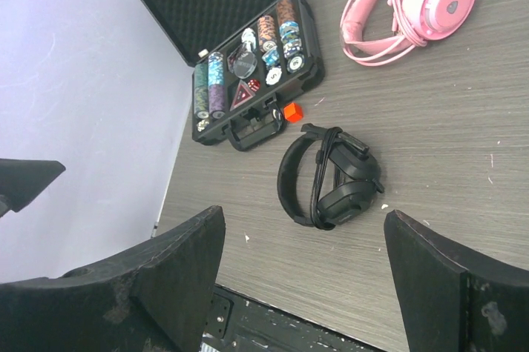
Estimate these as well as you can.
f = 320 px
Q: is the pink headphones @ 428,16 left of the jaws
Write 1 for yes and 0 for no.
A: 0
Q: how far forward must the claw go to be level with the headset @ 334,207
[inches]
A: About 6.9 inches.
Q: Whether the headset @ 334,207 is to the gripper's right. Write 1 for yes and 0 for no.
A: 1
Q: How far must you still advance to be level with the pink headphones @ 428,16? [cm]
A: About 36.5 centimeters.
